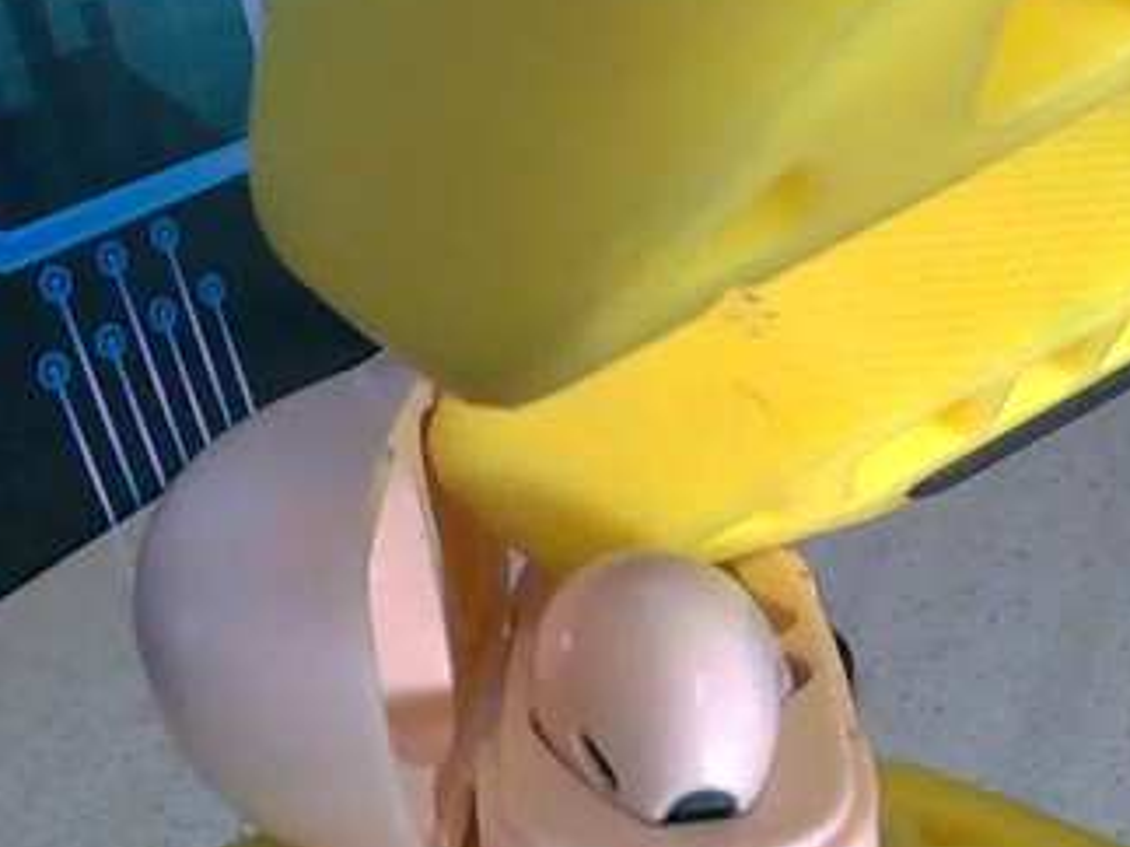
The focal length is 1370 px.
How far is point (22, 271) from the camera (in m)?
0.656
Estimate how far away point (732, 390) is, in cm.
8.9
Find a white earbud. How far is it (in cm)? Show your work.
Location: (662, 684)
Opposite edges: (628, 814), (684, 561)
Size in the image = √((684 − 628)² + (814 − 561)²) = 259 px
Actual size ≈ 1.3 cm
Depth = focal length × actual size ÷ size in the image = 1370 × 1.3 ÷ 259 = 6.9 cm
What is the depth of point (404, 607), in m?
0.063
